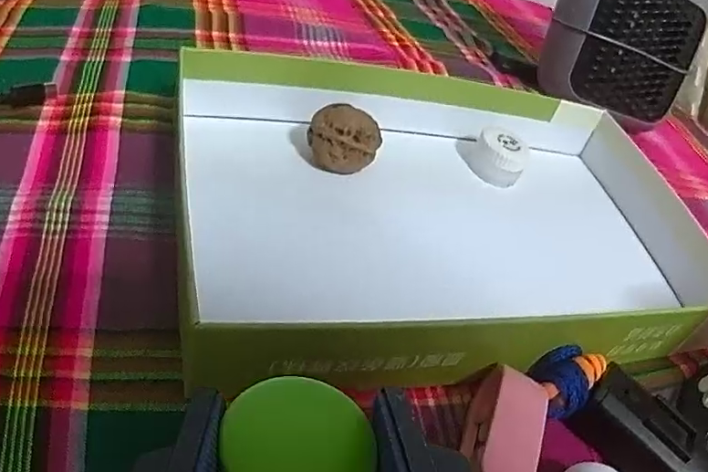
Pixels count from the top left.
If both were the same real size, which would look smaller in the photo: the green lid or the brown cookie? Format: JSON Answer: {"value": "the brown cookie"}
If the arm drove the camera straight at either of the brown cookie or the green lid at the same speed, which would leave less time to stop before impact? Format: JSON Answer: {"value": "the green lid"}
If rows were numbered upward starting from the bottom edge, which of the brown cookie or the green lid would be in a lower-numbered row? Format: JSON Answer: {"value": "the green lid"}
